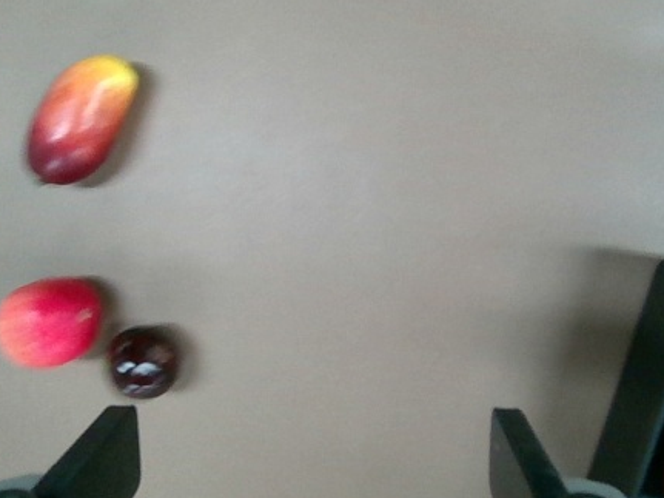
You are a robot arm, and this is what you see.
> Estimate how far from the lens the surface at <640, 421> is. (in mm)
Estimated at 418mm.
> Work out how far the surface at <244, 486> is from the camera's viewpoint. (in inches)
Maybe 21.3in.
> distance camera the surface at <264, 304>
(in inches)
Its depth is about 20.6in.
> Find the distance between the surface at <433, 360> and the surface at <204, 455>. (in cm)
About 22.2cm.
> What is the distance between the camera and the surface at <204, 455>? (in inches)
That's 21.4in.
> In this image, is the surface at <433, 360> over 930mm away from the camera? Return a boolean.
false
